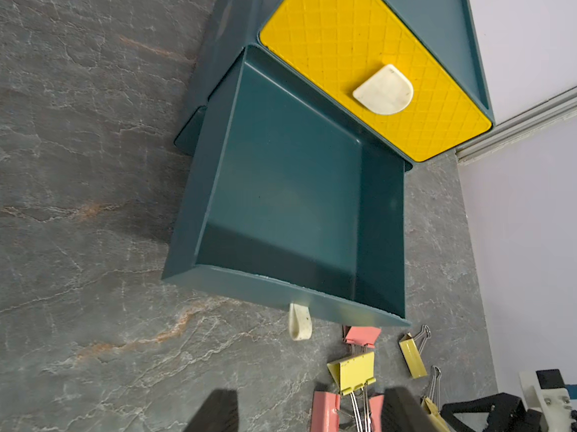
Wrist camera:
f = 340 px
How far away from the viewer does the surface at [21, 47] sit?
28.2 centimetres

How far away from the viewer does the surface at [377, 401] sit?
39.0 centimetres

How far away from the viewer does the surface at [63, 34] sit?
30.5 centimetres

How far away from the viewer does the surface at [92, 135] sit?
29.5 centimetres

